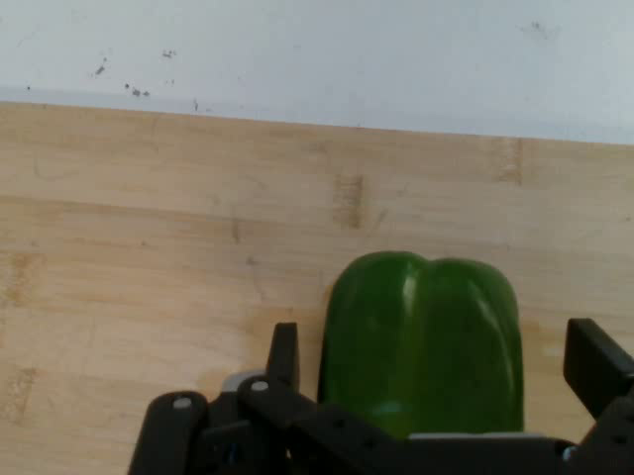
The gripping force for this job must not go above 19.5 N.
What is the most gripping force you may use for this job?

19.5 N

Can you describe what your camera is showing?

A shiny green bell pepper sits on a light wooden surface between black gripper fingers, with a white surface beyond.

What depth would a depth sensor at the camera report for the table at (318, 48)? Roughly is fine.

28 centimeters.

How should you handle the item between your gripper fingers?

Close your fingers gently around its sides so its smooth skin isn't crushed or bruised.

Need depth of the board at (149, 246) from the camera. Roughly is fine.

26 centimeters.

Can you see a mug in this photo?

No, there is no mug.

